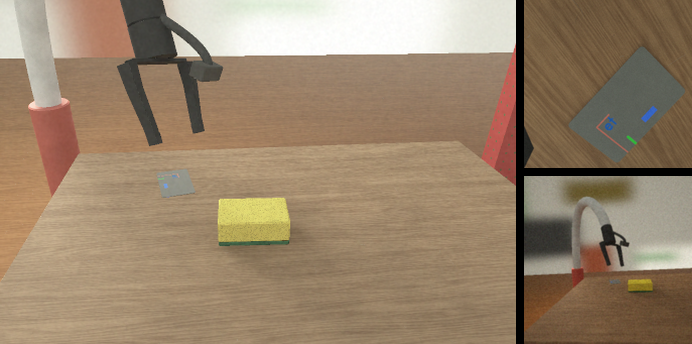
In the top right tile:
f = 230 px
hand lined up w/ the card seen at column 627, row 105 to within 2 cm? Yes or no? No.
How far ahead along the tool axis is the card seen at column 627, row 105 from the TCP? The card seen at column 627, row 105 is 7.2 cm ahead.
